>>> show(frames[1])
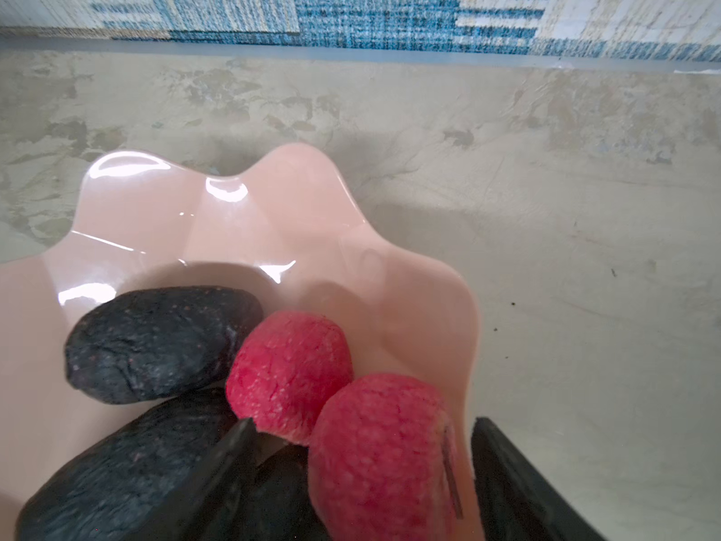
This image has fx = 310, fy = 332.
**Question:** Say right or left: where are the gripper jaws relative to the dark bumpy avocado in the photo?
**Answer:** right

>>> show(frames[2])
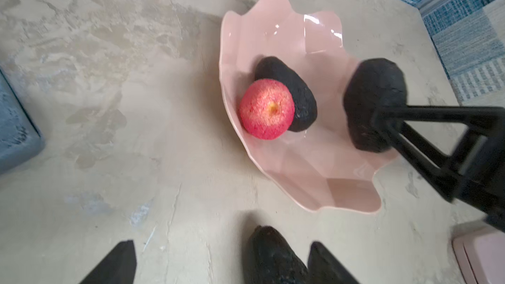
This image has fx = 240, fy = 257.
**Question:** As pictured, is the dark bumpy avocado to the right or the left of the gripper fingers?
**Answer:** right

